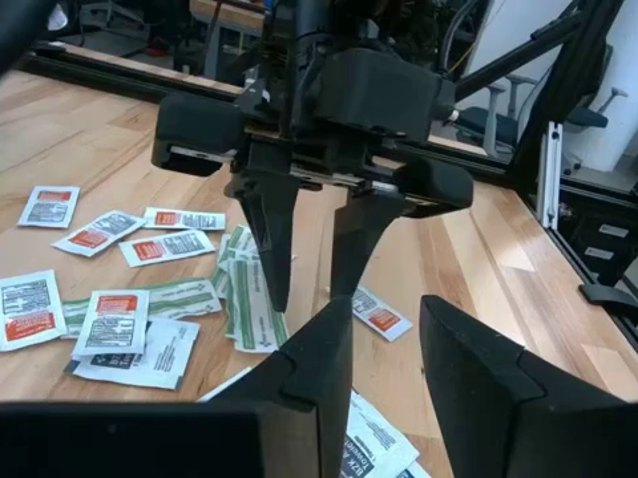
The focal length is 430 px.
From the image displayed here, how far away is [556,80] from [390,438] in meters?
0.517

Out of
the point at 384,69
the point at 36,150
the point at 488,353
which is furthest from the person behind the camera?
the point at 36,150

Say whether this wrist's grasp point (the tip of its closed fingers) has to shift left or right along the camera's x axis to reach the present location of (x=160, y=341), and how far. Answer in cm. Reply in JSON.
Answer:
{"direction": "left", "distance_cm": 10.9}

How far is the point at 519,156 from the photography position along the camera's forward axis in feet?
1.940

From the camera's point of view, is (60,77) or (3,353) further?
(60,77)

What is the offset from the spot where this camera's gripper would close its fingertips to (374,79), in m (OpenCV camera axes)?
(0.004, -0.085, 0.064)

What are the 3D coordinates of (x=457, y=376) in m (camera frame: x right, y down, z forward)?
(0.026, 0.025, 0.078)

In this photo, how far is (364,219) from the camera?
0.809 ft

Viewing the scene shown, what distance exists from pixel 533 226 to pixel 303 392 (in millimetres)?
530

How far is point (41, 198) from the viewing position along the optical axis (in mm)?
354

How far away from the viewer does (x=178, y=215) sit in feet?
1.222

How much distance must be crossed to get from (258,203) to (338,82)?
85 millimetres

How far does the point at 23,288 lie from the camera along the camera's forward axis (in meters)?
0.270

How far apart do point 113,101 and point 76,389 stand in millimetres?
458

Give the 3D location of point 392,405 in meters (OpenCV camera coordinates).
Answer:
(0.043, 0.097, 0.247)

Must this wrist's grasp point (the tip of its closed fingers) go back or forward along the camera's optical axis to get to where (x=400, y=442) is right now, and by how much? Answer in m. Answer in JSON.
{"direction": "forward", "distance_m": 0.119}

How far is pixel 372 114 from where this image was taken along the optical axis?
0.579 feet

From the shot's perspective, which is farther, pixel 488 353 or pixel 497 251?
pixel 497 251

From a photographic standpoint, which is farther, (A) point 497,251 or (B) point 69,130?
(B) point 69,130

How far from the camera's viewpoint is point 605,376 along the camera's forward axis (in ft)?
0.996

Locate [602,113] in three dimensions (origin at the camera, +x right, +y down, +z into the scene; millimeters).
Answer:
(2377, -1054, 3427)

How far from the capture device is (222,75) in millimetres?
1912

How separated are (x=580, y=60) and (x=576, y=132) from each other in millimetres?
3507

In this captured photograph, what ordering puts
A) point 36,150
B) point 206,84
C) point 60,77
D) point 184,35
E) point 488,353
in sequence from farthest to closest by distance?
point 184,35
point 206,84
point 60,77
point 36,150
point 488,353

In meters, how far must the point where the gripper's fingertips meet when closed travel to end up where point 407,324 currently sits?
0.212

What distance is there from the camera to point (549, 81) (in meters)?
0.544

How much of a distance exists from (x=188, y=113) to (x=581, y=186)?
611mm
